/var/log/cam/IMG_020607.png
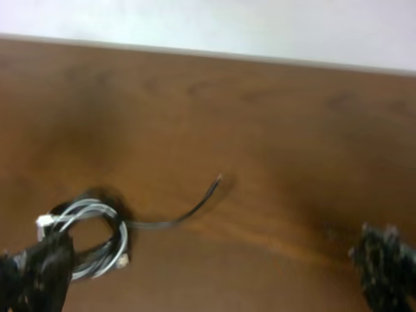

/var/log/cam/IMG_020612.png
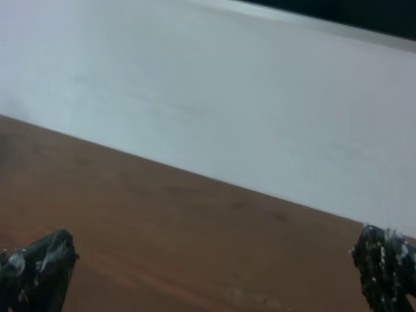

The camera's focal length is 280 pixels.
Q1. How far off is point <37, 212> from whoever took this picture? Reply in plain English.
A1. It's roughly 411mm from the lens.

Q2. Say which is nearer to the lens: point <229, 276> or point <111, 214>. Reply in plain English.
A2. It's point <229, 276>.

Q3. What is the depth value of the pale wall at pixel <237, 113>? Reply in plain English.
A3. Looks like 605mm.

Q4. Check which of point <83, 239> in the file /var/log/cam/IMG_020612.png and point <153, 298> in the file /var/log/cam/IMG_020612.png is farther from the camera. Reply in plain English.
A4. Point <83, 239> in the file /var/log/cam/IMG_020612.png.

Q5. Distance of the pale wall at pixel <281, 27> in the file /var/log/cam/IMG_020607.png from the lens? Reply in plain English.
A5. 475mm, roughly.

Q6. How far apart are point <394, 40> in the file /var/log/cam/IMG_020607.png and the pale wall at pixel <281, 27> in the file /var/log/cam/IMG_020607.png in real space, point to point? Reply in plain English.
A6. About 176mm apart.

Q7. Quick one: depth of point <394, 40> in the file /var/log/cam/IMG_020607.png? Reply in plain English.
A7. 436mm from the camera.

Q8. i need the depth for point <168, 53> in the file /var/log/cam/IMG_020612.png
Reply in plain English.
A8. Point <168, 53> in the file /var/log/cam/IMG_020612.png sits about 591mm away.

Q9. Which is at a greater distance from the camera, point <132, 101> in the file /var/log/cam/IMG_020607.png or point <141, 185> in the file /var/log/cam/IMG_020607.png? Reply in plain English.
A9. Point <132, 101> in the file /var/log/cam/IMG_020607.png.

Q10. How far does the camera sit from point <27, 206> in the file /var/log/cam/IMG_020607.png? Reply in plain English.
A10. Maybe 429mm.

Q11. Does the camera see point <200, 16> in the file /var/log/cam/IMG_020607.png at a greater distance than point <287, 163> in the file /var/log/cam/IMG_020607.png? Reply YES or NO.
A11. YES

